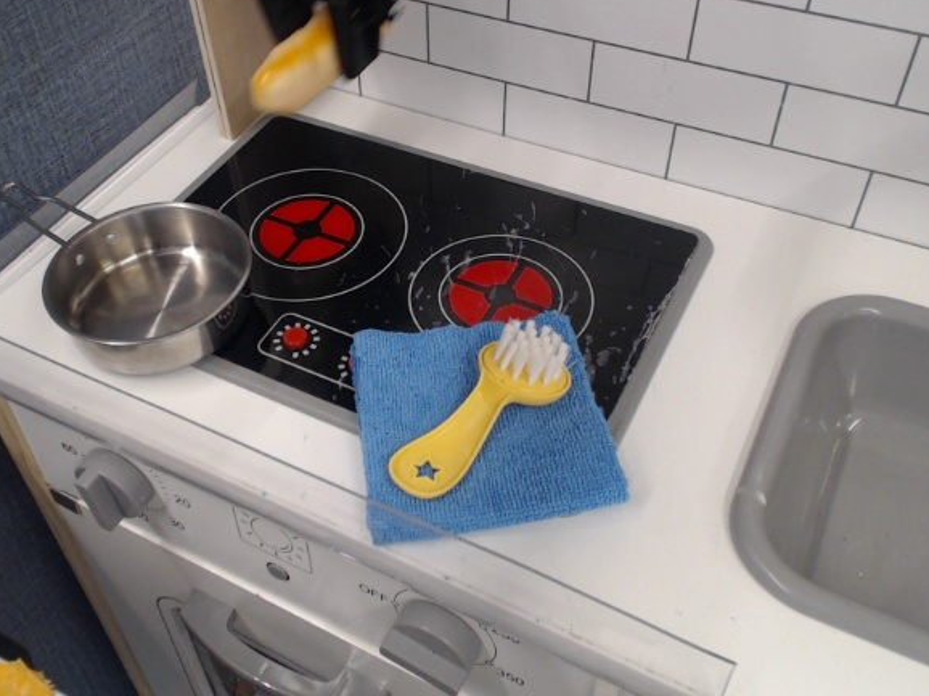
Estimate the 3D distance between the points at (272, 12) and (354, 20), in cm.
5.6
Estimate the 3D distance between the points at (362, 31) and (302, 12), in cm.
4.4
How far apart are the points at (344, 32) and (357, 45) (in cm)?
1.0
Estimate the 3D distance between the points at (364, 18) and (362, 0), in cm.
1.1
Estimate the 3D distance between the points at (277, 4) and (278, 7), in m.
0.002
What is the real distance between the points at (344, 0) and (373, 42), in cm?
4.4
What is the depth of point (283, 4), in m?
0.519
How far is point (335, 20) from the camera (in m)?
0.492
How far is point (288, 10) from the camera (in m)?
0.524
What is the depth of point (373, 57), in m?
0.528
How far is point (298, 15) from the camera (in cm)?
53.2
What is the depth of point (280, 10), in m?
0.519
